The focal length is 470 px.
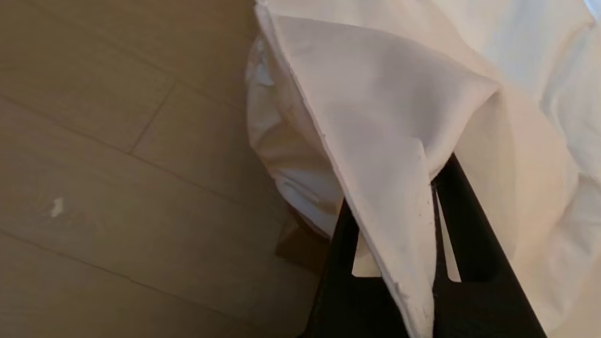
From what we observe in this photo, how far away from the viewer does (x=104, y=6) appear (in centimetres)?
96.8

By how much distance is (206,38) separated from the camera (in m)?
1.03

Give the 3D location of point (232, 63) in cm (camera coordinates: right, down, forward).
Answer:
(-14.2, -22.7, 102.7)

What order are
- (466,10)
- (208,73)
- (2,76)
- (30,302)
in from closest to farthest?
(466,10), (30,302), (2,76), (208,73)

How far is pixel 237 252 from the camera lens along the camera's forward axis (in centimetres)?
85.5

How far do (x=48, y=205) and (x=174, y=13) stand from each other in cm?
47.9

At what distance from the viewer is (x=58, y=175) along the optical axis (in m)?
0.80

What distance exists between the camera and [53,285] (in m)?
0.73

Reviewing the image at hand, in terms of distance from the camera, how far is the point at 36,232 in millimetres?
755

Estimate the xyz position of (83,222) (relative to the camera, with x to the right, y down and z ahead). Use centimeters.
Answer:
(-33.9, 8.5, 78.4)

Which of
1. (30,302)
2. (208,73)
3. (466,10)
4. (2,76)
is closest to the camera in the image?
(466,10)

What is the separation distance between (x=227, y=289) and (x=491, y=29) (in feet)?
1.99

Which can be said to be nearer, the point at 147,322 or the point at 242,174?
the point at 147,322

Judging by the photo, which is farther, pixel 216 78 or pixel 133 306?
pixel 216 78

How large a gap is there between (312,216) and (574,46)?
13.73 inches

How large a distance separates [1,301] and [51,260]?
0.252 ft

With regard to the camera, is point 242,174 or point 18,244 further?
point 242,174

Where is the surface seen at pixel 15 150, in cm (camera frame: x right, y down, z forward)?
(-44.5, -3.0, 79.3)

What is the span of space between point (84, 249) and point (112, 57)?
1.226ft

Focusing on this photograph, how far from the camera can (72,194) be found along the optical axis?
0.80 meters

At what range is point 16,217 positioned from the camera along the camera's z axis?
2.472 feet

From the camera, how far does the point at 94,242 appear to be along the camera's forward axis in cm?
77.8

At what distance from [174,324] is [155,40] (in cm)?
55.8
